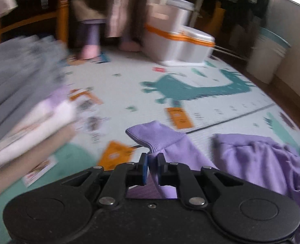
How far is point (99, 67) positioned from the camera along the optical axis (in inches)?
22.77

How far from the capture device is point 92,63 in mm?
602

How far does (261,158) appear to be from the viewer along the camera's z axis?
36.1 centimetres

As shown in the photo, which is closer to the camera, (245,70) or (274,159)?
(274,159)

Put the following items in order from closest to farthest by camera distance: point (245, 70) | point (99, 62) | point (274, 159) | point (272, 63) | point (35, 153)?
point (35, 153)
point (274, 159)
point (99, 62)
point (272, 63)
point (245, 70)

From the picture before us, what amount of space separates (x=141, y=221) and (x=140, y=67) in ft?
2.155

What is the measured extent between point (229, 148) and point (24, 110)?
1.456 feet

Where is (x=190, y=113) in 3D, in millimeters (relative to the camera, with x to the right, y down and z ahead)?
(129, -29, 476)

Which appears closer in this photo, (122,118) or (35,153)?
(35,153)

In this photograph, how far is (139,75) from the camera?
0.589 metres

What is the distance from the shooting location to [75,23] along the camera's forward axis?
0.583 meters

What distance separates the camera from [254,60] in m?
1.012

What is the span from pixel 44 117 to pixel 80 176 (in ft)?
0.595

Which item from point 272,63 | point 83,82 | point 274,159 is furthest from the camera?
point 272,63

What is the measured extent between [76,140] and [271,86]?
63.76 inches

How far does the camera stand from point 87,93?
1.457 ft

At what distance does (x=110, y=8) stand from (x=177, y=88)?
1.622 feet

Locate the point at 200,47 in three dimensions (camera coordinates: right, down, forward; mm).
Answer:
(264, -394, 706)

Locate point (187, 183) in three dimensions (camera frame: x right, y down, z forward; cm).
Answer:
(2.0, 3.2, 7.5)

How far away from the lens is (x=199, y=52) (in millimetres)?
734

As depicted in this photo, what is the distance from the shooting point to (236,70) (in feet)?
3.366

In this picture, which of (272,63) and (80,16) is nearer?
(80,16)

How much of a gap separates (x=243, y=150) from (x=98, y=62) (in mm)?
646
